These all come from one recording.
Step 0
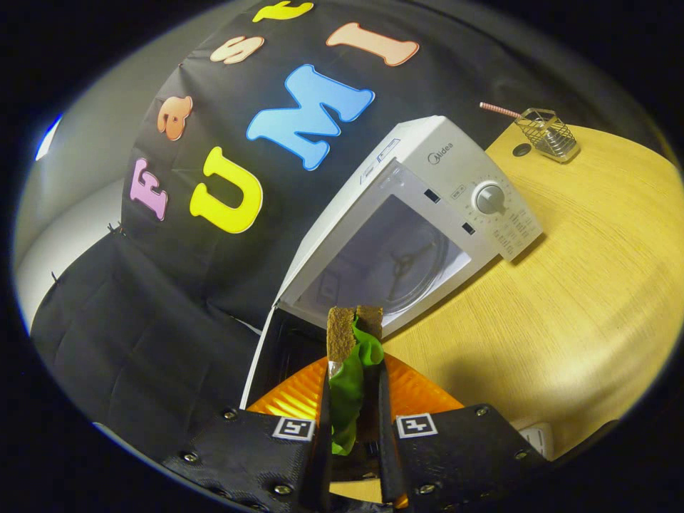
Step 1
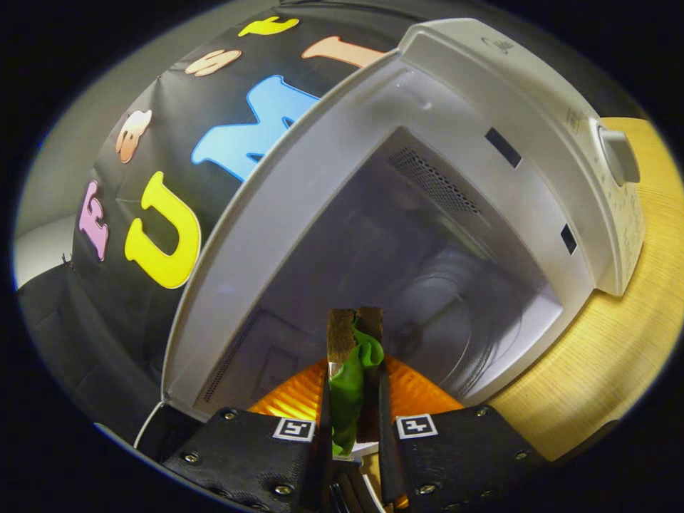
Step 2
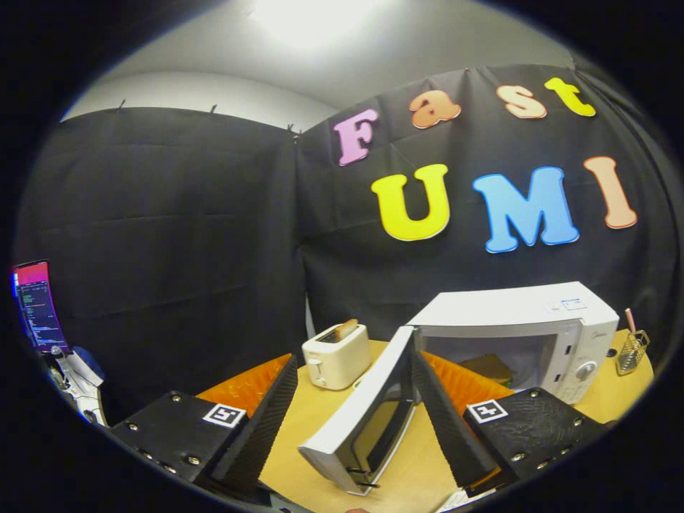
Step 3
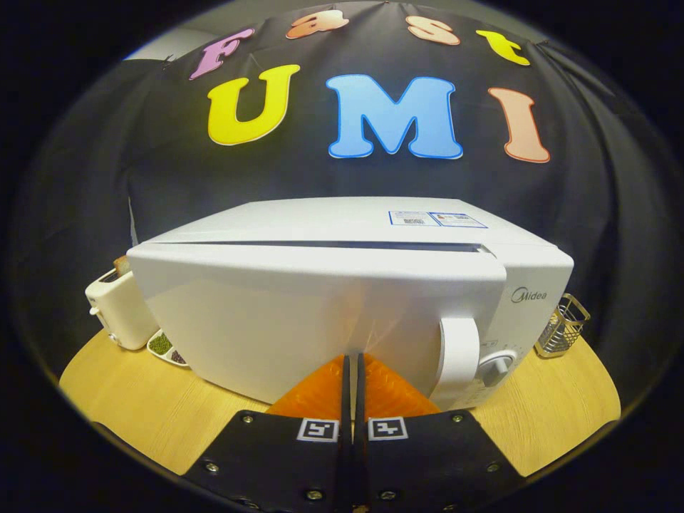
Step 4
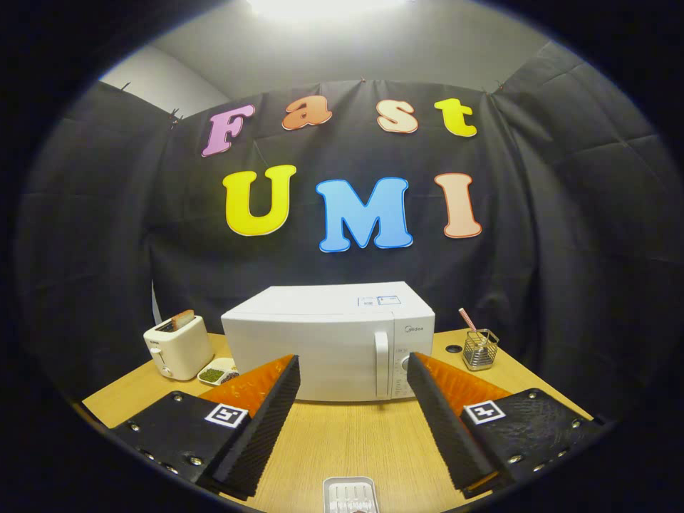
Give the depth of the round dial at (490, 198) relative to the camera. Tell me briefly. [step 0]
Roughly 22.2cm from the viewpoint.
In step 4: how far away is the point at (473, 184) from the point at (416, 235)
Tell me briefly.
Roughly 34.0cm.
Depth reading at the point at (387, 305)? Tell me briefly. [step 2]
I'd say 89.7cm.
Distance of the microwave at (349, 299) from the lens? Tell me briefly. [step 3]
The depth is 12.0cm.
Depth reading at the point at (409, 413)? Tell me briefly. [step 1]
It's roughly 6.9cm from the lens.
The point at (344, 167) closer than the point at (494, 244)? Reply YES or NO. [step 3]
NO.
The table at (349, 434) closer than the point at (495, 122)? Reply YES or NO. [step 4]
YES.
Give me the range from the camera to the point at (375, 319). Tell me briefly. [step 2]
The depth is 93.2cm.
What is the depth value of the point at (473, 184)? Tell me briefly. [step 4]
Roughly 76.3cm from the viewpoint.
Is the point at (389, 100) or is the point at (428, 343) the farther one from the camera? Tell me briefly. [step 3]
I'd go with the point at (389, 100).
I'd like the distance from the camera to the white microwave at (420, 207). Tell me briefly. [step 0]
Around 24.7cm.
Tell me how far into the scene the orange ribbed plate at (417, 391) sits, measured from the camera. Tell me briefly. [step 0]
Roughly 8.5cm from the viewpoint.
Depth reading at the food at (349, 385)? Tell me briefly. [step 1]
Around 9.7cm.
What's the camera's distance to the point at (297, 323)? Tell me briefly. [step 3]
The camera is 13.6cm from the point at (297, 323).
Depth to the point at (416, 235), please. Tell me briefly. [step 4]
About 80.4cm from the camera.
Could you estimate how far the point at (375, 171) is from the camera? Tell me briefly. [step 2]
The camera is 91.3cm from the point at (375, 171).
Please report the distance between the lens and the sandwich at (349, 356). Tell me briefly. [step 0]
Roughly 11.2cm from the viewpoint.
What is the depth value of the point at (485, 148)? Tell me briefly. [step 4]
Its depth is about 74.4cm.
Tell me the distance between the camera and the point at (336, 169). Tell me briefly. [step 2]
103.3cm from the camera.
